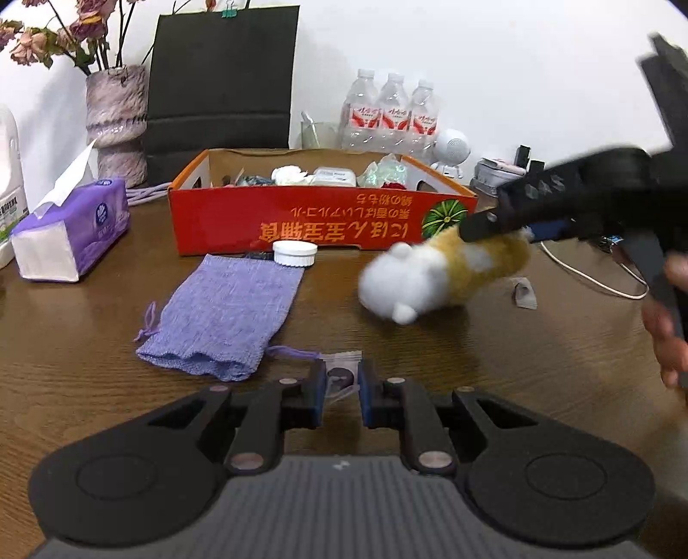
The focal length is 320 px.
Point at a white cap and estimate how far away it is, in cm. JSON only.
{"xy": [290, 253], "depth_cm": 29.1}
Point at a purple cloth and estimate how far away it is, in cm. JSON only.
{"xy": [220, 319], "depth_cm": 21.6}
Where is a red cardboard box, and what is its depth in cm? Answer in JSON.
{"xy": [216, 218], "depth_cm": 28.2}
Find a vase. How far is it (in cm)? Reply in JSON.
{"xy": [115, 92], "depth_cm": 37.4}
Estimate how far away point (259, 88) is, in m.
0.442
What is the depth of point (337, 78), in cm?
54.6
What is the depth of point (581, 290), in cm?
33.6
